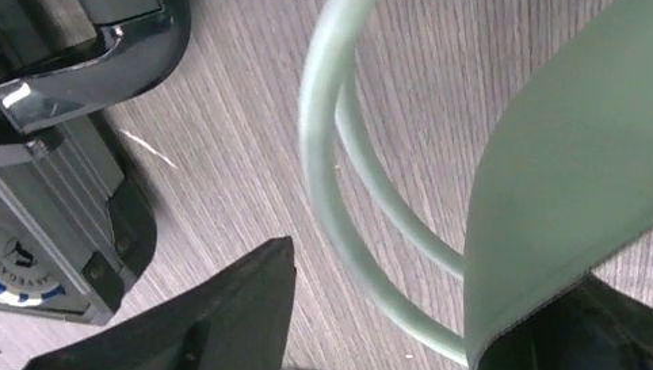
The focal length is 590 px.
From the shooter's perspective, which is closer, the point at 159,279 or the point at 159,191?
the point at 159,191

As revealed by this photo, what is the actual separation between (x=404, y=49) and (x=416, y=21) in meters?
0.011

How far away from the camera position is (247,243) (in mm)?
273

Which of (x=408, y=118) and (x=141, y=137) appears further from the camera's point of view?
(x=141, y=137)

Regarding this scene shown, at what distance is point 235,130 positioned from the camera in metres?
0.224

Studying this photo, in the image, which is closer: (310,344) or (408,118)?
(408,118)

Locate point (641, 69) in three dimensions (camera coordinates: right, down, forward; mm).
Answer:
(43, -16, 75)

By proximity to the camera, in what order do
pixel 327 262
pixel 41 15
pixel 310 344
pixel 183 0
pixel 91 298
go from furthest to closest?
pixel 310 344 → pixel 327 262 → pixel 91 298 → pixel 41 15 → pixel 183 0

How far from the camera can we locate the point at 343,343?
309 millimetres

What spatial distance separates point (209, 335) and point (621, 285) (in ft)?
0.576

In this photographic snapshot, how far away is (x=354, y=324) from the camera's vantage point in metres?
0.292

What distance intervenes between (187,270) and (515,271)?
24.1cm

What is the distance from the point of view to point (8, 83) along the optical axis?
0.585 ft

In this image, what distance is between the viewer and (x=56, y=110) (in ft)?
0.611

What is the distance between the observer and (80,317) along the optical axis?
252 millimetres

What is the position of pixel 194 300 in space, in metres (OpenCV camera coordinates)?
(-0.022, 0.020, 0.105)

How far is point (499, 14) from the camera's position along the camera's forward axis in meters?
0.155

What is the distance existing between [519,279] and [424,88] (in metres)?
0.105

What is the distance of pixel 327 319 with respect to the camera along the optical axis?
298 mm

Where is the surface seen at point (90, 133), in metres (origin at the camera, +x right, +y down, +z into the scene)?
(-0.085, -0.019, 0.229)

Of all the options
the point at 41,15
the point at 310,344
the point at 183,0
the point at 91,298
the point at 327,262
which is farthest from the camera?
the point at 310,344

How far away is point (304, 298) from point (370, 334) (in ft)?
0.125

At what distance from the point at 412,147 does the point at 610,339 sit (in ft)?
0.424
